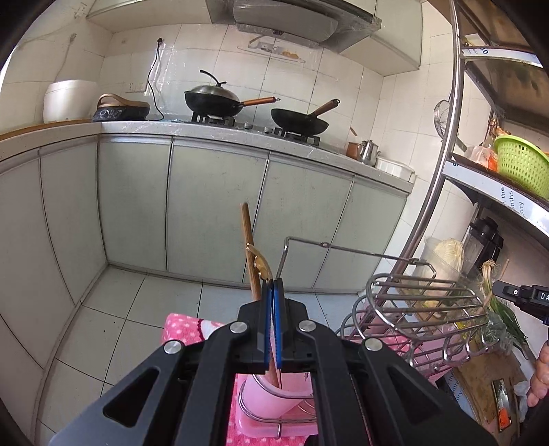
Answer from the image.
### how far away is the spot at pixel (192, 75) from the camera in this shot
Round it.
101 cm.

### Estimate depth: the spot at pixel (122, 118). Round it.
65 cm.

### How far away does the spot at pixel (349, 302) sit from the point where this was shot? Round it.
122 cm.

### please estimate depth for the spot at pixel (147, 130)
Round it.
66 cm.

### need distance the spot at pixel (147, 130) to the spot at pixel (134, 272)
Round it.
75 cm.

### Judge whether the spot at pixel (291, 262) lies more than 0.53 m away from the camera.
Yes.

